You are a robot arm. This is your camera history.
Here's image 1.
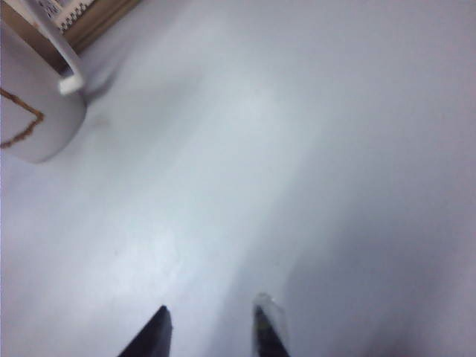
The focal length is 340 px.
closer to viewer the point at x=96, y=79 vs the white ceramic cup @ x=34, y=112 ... white ceramic cup @ x=34, y=112
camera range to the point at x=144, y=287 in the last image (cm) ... 17.0
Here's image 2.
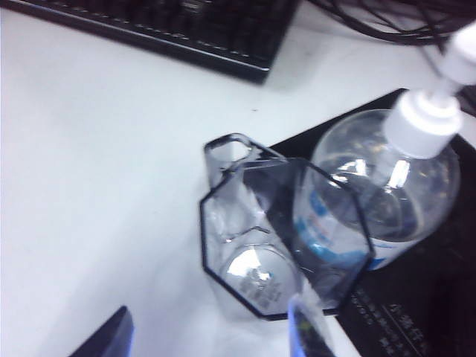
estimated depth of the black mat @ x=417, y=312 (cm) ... 23.6
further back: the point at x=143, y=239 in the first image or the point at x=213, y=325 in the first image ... point at x=143, y=239 in the first image
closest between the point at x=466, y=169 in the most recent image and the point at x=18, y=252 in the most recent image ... point at x=18, y=252 in the most recent image
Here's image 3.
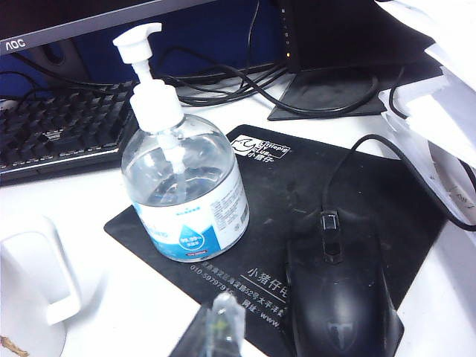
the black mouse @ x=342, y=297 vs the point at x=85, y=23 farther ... point at x=85, y=23
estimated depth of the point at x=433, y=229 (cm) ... 24.9
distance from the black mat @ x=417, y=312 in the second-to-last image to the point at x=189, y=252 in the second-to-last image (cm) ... 16.6
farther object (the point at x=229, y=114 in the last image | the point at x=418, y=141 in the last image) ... point at x=229, y=114 in the last image
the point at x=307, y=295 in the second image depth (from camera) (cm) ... 23.8
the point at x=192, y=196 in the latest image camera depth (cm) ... 22.8
